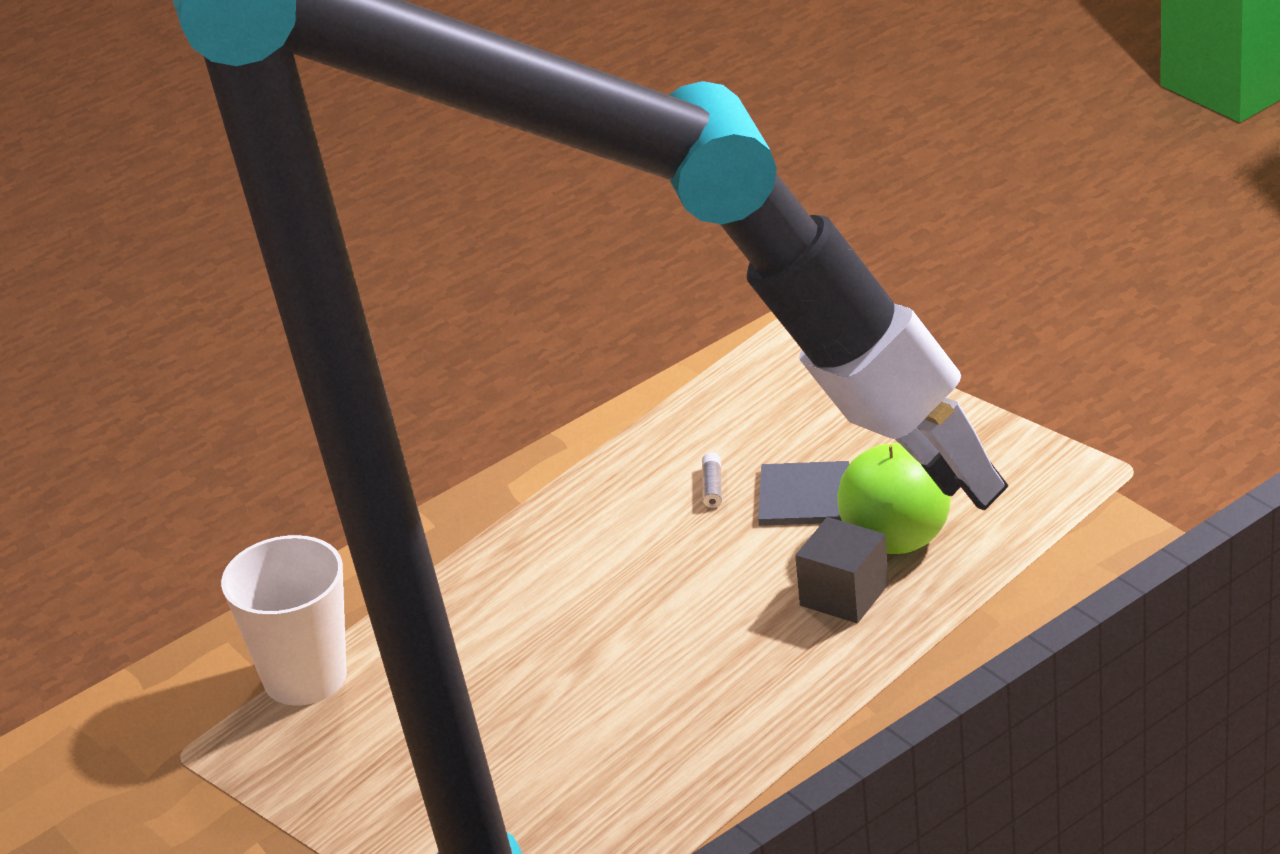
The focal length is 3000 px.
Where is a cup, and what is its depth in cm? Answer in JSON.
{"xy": [291, 615], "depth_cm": 203.2}
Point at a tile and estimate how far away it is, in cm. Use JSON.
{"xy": [799, 492], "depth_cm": 222.1}
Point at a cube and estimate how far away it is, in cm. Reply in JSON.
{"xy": [842, 569], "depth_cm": 208.2}
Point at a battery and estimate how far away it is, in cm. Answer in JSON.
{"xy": [711, 480], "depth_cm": 223.0}
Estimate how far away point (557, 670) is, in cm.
209.8
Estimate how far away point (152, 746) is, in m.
2.08
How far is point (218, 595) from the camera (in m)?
3.33
